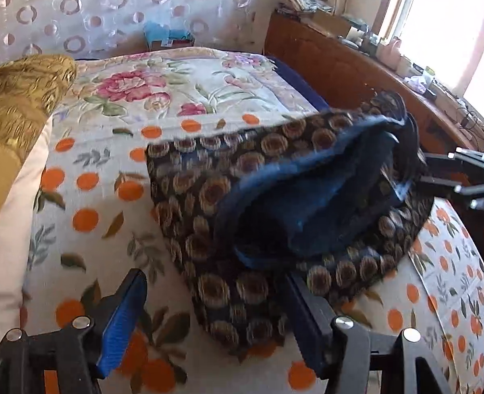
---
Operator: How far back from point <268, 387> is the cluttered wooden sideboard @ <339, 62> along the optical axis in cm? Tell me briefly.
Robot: By about 125.6 cm.
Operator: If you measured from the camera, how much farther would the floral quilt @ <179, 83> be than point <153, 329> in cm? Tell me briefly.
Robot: Roughly 71.3 cm farther from the camera.
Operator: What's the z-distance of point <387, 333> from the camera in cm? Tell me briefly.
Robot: Point <387, 333> sits about 14.7 cm away.
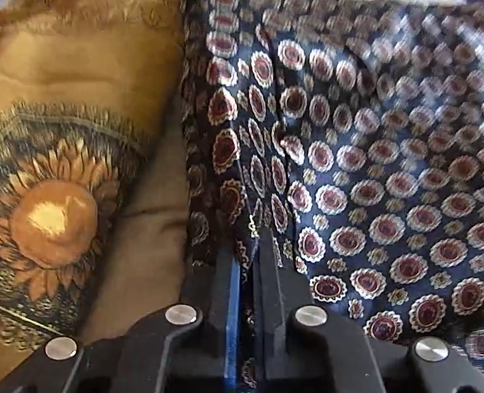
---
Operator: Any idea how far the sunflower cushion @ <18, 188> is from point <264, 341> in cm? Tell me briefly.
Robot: Around 10.4 cm.
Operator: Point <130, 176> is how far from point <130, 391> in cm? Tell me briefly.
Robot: It comes to 11.3 cm.
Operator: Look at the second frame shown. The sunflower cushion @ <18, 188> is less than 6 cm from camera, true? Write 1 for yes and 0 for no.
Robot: 0
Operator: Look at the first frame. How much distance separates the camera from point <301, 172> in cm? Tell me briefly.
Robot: 10.8 cm, roughly.
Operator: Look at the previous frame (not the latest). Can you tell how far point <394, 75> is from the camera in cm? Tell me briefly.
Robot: It's about 113.1 cm away.
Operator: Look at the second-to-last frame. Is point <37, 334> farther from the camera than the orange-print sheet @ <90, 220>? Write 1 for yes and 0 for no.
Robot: 0
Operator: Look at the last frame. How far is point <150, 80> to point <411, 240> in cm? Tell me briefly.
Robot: Just about 14.6 cm.
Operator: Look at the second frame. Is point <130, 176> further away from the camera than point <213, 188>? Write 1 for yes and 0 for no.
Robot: 1
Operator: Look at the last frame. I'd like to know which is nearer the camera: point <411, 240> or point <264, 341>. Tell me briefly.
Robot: Point <264, 341> is the nearer one.
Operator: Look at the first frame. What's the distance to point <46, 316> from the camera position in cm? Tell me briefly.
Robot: It's 10.1 cm away.
